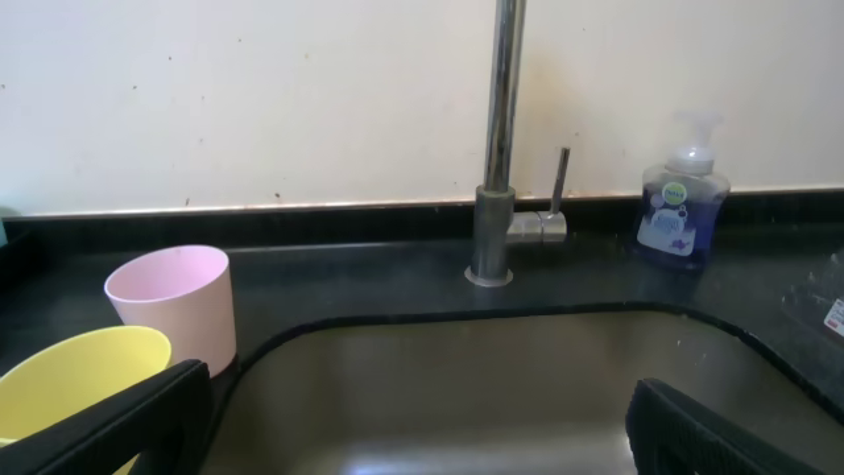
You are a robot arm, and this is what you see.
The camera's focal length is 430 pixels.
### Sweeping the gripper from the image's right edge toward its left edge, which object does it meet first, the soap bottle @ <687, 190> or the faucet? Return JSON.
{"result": "the soap bottle"}

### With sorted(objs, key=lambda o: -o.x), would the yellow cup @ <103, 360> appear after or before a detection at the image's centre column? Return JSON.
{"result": "after"}

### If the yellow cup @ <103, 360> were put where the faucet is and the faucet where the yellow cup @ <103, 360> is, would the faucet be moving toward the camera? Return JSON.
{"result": "yes"}

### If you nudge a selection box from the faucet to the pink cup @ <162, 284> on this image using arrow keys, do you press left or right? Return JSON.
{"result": "left"}

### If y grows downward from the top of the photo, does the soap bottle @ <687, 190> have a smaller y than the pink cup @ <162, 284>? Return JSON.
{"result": "yes"}

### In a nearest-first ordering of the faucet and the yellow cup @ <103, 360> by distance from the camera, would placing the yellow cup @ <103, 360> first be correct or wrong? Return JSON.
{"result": "correct"}

